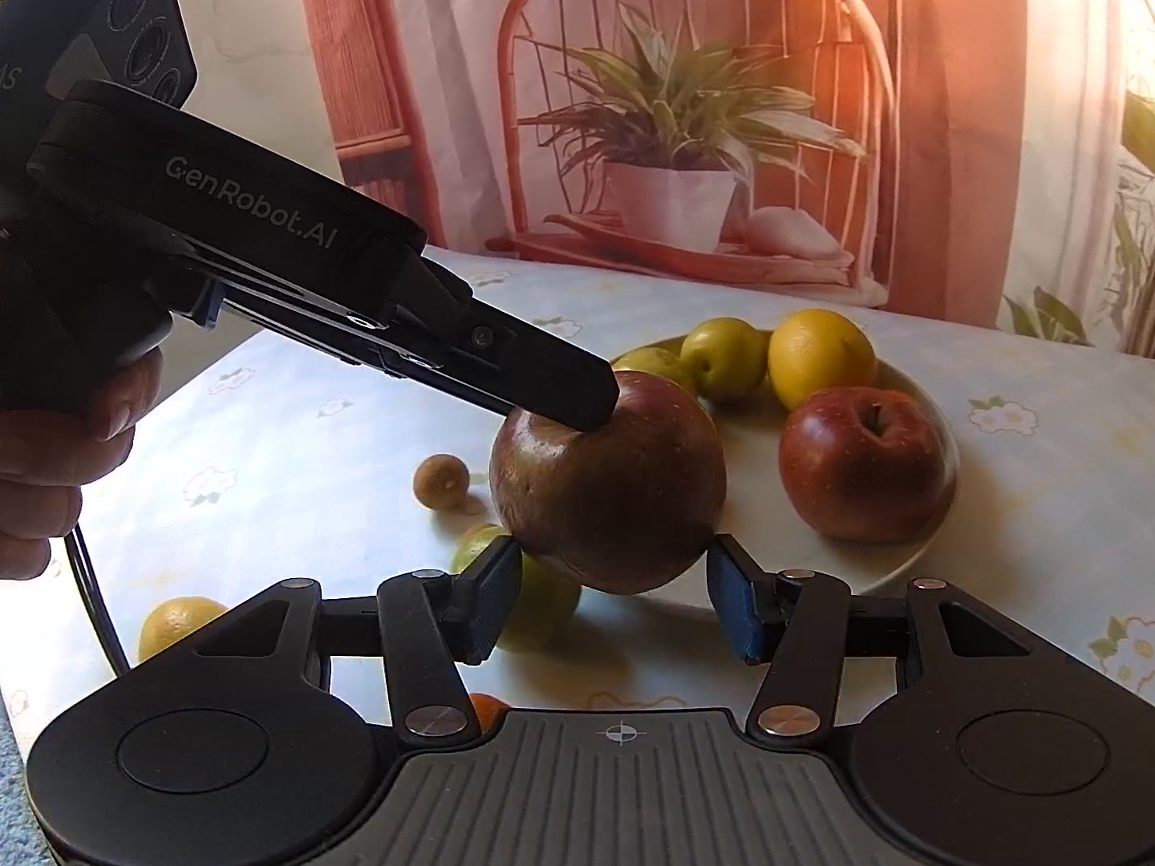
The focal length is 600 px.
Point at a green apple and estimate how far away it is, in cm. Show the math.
Position in the image: (723, 353)
Edges: (708, 320), (749, 396)
Span in the image = sqrt((749 - 708)^2 + (396 - 320)^2) = 86 px
Physical span: about 4.4 cm
Depth = focal length * physical span / span in the image = 600 * 4.4 / 86 = 30.7 cm
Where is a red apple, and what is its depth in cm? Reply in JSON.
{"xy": [862, 458], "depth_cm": 19.9}
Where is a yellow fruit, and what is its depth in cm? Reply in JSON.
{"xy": [817, 349], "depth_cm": 27.2}
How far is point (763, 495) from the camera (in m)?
0.263
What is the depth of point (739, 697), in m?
0.189
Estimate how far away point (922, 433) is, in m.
0.204
